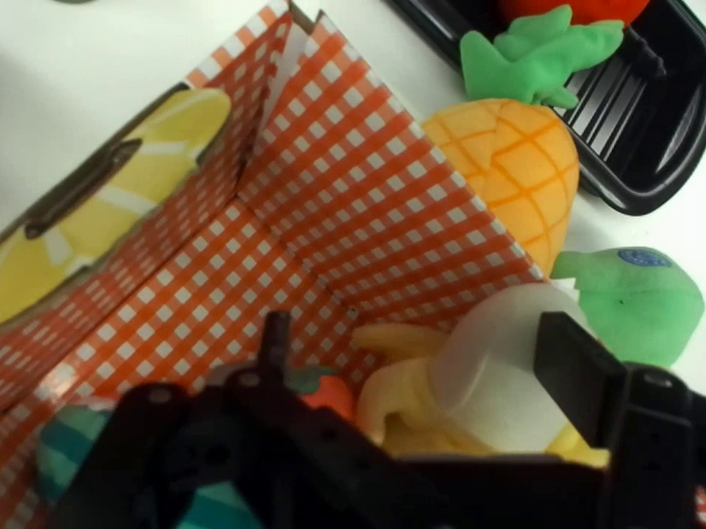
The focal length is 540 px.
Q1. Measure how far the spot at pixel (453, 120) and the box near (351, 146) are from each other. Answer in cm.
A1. 6.8

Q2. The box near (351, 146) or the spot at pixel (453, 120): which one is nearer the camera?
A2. box near (351, 146)

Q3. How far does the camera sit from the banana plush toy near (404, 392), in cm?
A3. 19.2

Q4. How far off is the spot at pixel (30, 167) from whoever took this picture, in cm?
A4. 21.2

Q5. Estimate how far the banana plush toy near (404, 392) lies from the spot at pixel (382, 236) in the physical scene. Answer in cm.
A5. 5.9

